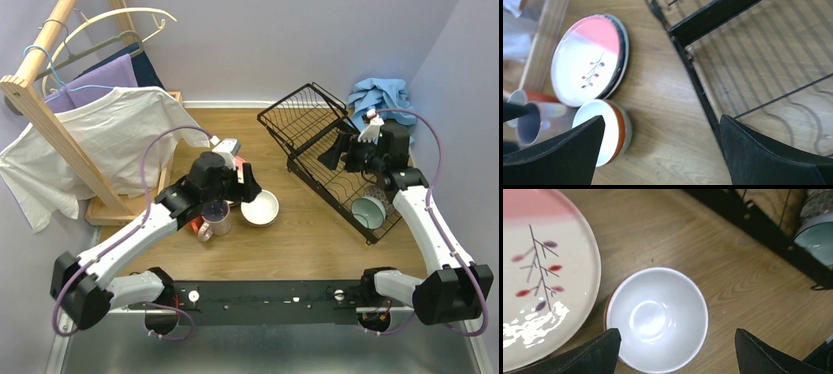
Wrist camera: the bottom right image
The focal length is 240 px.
Input: what's the side-to-side gap from the fingers to the white bowl near (656, 318)
Output: left: 0.032 meters
Input: Say whether the pink-and-cream plate near (535, 271) is less than 0.3 meters from the pincer tips. (Y/N)
Output: Y
Input: Along the approach direction, how far is the white bowl near (656, 318) past the fingertips?
Output: 0.100 meters
